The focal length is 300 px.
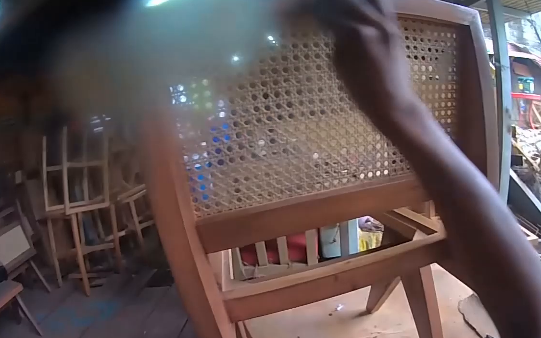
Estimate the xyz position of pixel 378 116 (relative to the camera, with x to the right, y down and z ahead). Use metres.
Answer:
(0.101, -0.052, 0.267)

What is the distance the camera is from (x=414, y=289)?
60.4cm

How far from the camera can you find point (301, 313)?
3.272ft

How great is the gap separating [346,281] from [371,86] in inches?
12.42

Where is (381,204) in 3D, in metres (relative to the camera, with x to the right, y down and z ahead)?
(0.175, 0.053, 0.441)

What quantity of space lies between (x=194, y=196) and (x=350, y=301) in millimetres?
888

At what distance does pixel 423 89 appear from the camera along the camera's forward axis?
0.378 metres

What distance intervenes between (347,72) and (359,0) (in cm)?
7.7

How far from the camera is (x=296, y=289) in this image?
42.3cm

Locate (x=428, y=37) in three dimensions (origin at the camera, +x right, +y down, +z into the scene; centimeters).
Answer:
(21.8, -20.2, 35.6)

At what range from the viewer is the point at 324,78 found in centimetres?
34.6

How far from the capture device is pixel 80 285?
2.077 m

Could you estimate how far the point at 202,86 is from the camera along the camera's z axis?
0.323 meters

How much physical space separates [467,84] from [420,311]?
52.5 cm

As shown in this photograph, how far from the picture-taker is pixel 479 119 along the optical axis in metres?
0.351

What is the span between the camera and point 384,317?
0.885 m
